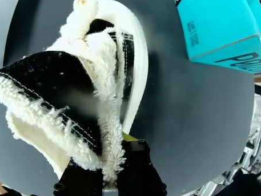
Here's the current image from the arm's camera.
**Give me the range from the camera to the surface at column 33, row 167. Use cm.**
16.7 cm

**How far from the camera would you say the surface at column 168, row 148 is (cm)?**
21.5 cm

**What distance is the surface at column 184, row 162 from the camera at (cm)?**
22.9 cm

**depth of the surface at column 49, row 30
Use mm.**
156 mm

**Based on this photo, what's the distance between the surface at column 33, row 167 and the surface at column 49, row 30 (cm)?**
28.9 cm

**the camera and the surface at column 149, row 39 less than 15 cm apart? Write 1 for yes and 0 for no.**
0

